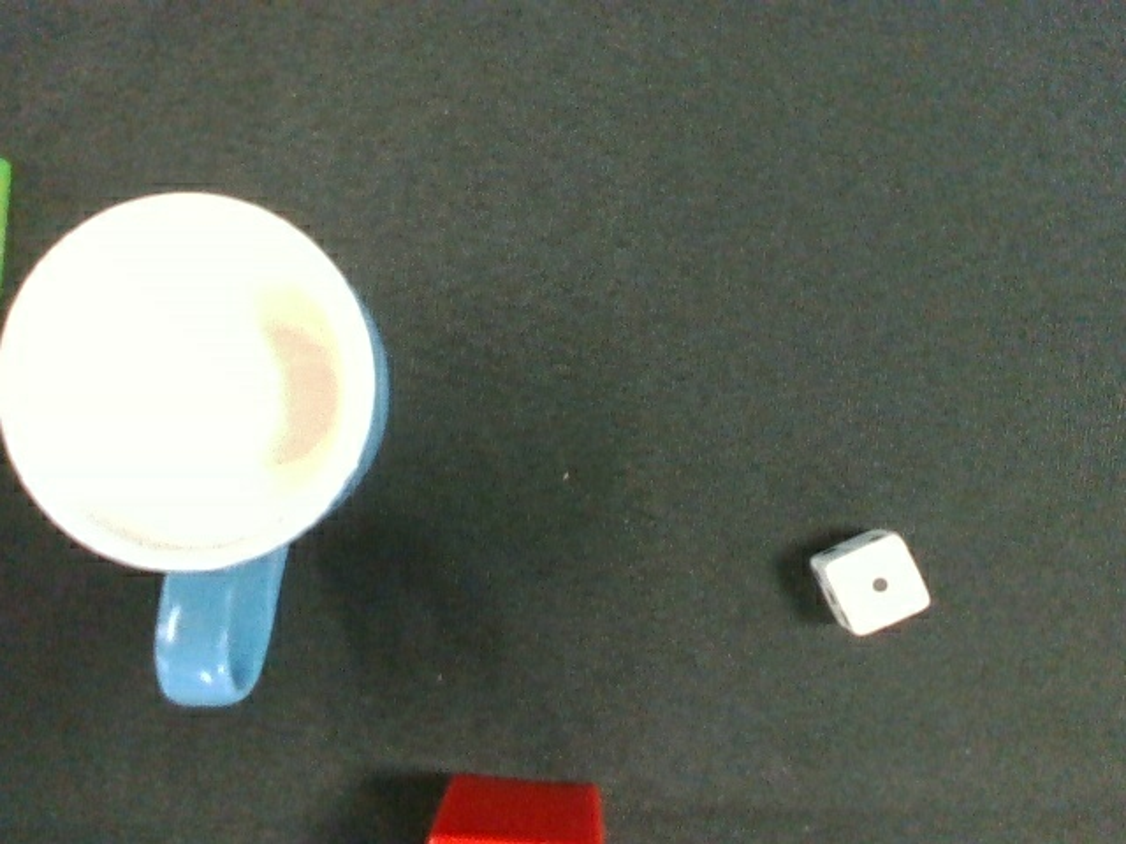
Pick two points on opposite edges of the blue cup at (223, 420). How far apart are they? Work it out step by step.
Real size ≈ 6.1 cm
Edges: (61, 530), (371, 320)
Size in the image = √((371 - 61)² + (530 - 320)²) = 374 px
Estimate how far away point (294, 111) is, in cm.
23.2
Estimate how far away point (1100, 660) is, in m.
0.23
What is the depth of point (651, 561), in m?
0.23
